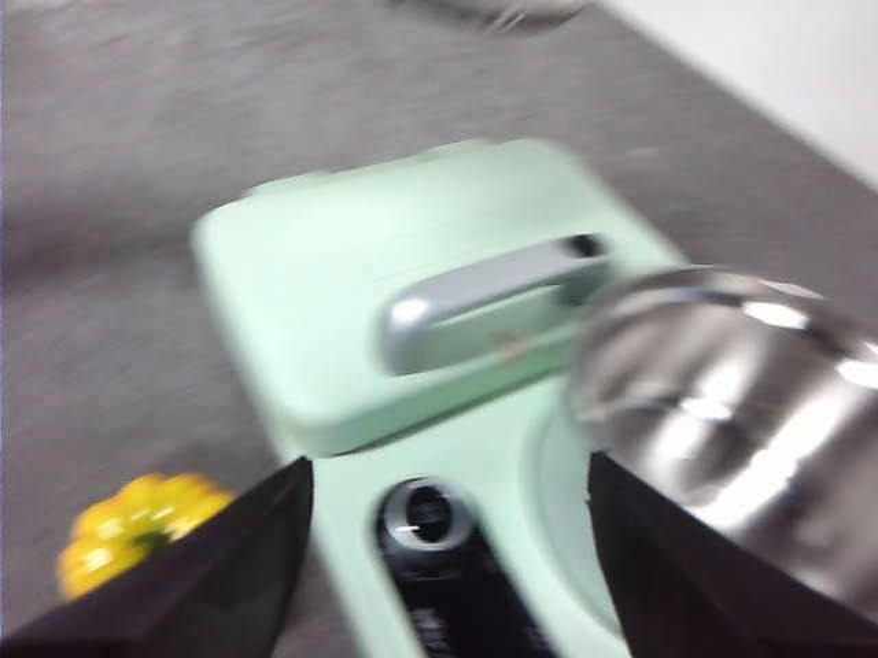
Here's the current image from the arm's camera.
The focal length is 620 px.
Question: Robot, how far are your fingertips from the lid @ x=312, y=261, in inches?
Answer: 9.4 in

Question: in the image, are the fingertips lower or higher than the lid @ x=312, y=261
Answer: lower

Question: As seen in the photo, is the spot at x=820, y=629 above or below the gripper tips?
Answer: below

